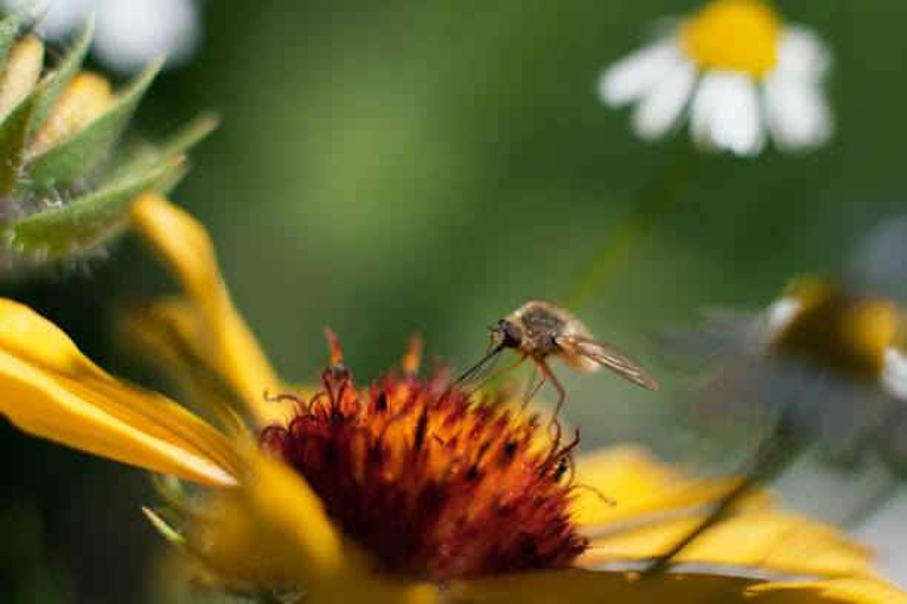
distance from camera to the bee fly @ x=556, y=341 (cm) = 11.2
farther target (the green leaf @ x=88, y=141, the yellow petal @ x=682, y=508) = yellow petal
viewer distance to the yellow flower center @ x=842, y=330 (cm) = 10.3
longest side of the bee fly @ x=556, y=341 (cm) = 1.2
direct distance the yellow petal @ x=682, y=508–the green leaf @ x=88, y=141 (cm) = 5.1
